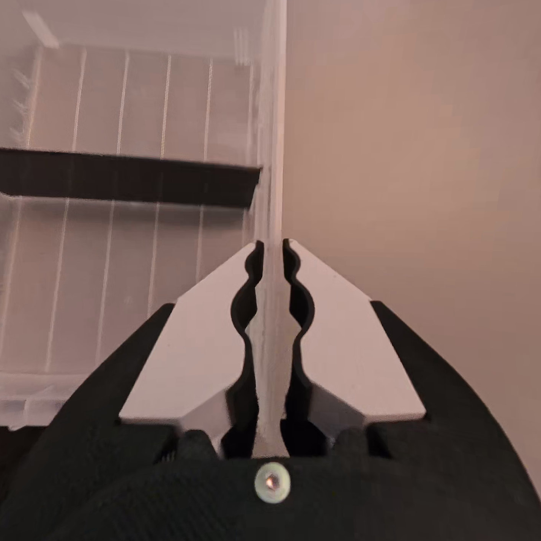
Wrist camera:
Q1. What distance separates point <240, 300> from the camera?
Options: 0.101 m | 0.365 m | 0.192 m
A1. 0.101 m

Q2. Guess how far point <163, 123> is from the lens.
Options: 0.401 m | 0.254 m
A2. 0.254 m

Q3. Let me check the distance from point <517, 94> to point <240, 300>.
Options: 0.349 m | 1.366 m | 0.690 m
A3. 0.349 m

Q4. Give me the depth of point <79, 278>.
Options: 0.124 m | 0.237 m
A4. 0.237 m

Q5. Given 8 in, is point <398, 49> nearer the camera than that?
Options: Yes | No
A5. No

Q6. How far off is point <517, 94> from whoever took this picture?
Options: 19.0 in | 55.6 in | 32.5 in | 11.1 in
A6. 11.1 in

